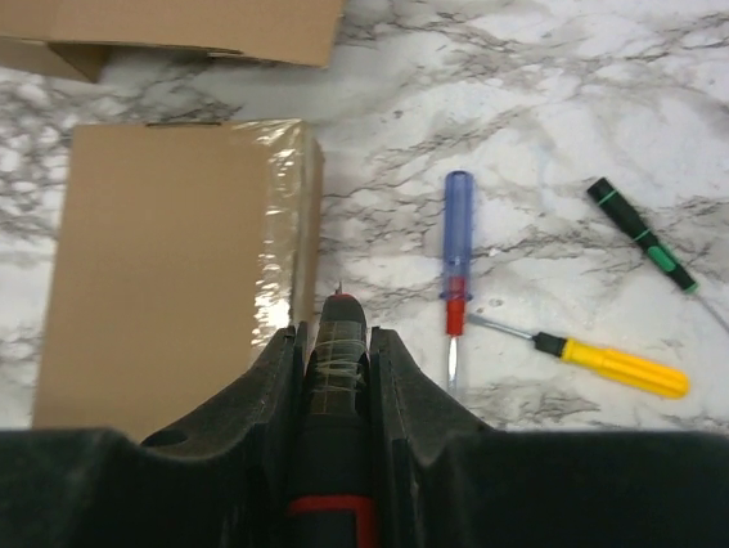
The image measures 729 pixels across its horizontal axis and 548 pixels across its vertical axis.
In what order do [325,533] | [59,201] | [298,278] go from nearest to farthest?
[325,533] → [298,278] → [59,201]

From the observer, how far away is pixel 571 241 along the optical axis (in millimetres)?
366

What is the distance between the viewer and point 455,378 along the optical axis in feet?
1.193

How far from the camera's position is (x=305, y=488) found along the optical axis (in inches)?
3.67

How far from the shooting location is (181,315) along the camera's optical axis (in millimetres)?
339

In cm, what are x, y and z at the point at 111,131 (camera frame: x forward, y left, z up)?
(37.1, 18.8, 10.5)

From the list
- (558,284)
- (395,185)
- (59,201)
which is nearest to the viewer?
(558,284)

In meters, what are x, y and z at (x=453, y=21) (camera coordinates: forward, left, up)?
(0.409, -0.072, 0.206)

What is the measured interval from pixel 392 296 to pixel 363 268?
0.104ft

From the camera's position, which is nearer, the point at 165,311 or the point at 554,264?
the point at 165,311

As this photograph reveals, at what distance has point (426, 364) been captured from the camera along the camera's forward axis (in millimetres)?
369

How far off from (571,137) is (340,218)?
7.33 inches

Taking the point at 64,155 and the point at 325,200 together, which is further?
the point at 64,155

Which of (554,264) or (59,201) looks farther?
(59,201)

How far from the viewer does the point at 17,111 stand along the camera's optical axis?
465 mm

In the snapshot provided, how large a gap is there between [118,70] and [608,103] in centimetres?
41.8

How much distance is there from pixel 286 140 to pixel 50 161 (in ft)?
0.823

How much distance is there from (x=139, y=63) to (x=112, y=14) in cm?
7.7

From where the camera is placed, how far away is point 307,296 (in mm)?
356

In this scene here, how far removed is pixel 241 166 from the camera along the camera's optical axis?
13.75 inches

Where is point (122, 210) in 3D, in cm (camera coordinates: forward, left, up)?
(35.9, 17.3, 4.5)

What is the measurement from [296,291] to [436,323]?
0.109 meters

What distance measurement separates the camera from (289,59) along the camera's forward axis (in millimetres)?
323
